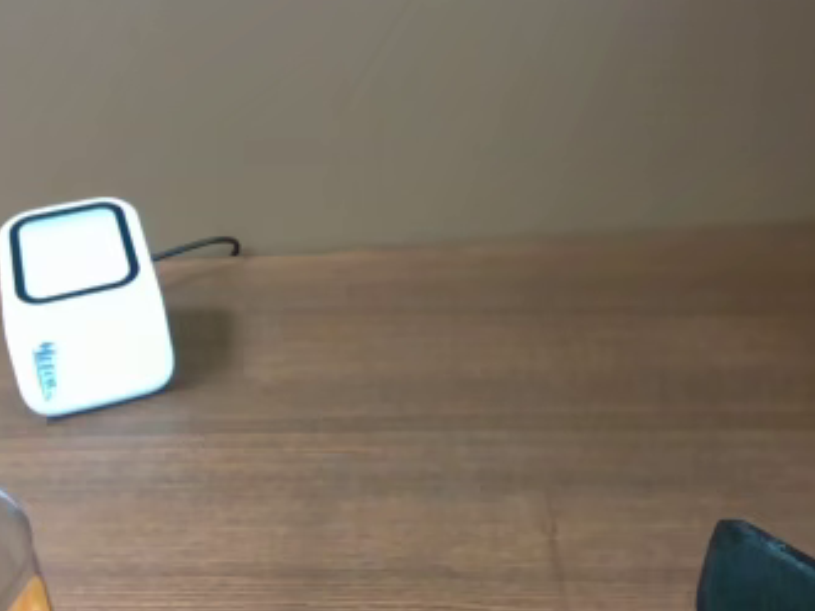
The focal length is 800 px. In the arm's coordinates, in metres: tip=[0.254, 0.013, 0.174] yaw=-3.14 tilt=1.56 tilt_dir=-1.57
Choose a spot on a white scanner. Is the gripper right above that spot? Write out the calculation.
White scanner: pixel (89, 348)
Spot straight below the gripper: below the image
Gap right in the image ≈ -0.141 m
Gap up in the image ≈ 0.316 m
Image right, in the arm's axes = (cos(yaw), sin(yaw)) = (cos(-3.14), sin(-3.14)) = (-1.000, -0.002)
Image up, in the arm's axes = (-sin(yaw), cos(yaw)) = (0.002, -1.000)
Move = gap right × image right + gap up × image up = -0.141 × (-1.000, -0.002) + 0.316 × (0.002, -1.000) = (0.142, -0.316) m
Goal = tip + move = (0.254, 0.013) + (0.142, -0.316) = (0.396, -0.303) m
Distance to move = √(0.142² + (-0.316)²) = 0.346 m
Lined up (within 0.02 m)? 0.346 ≥ 0.02, so no
